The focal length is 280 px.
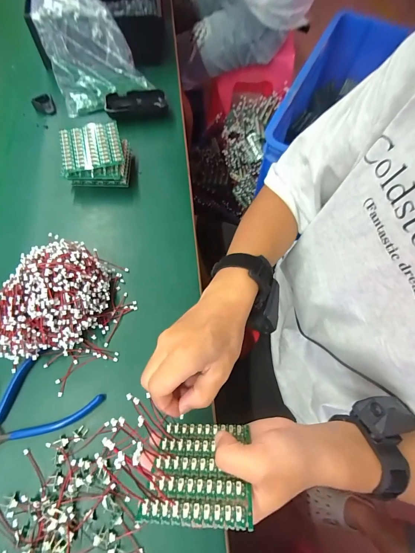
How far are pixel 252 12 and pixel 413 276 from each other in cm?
112.9

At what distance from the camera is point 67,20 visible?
0.493 m

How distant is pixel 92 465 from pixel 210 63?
1.216 metres

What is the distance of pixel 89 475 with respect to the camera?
29.8 centimetres

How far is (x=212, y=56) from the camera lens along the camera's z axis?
0.992 meters

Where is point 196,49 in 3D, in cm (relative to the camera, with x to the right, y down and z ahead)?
(-3.9, -80.5, 99.1)

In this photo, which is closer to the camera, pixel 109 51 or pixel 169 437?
pixel 169 437

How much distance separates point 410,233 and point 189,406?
9.40 inches

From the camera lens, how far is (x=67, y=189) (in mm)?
449

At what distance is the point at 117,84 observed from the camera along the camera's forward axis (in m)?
0.523

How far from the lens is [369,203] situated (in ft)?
0.860

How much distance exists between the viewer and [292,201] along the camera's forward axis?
1.201 feet

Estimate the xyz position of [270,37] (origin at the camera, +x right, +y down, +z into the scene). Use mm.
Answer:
(229, -870, 1014)

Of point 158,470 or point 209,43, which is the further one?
point 209,43

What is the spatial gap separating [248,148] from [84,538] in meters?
0.934

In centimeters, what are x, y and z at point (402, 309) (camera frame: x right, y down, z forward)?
(17.4, 2.9, 24.8)

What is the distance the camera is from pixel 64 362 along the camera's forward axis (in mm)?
346

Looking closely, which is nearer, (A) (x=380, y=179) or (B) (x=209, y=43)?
(A) (x=380, y=179)

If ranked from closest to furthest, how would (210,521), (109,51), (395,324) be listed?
(210,521) < (395,324) < (109,51)

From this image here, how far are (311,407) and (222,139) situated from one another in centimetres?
85.5

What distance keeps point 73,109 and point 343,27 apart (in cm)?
83.4

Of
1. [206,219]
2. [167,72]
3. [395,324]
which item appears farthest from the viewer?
[206,219]

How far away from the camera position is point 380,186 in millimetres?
249
